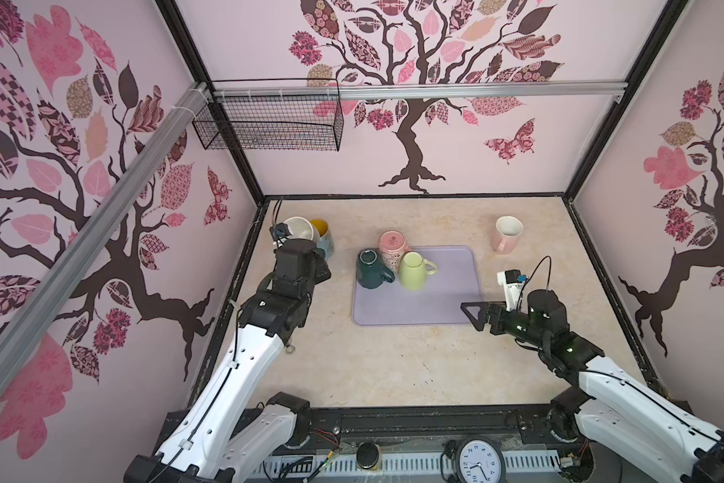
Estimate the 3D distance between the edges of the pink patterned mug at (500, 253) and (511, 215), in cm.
12.8
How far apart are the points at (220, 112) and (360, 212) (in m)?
0.532
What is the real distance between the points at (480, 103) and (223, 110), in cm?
77.2
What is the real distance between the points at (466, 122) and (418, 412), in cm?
84.6
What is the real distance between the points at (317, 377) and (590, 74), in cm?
112.4
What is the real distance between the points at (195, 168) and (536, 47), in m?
0.974
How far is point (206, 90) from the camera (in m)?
0.894
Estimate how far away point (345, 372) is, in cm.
84.7
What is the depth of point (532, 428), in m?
0.750
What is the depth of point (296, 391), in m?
0.815
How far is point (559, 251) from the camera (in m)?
1.088
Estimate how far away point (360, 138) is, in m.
1.098
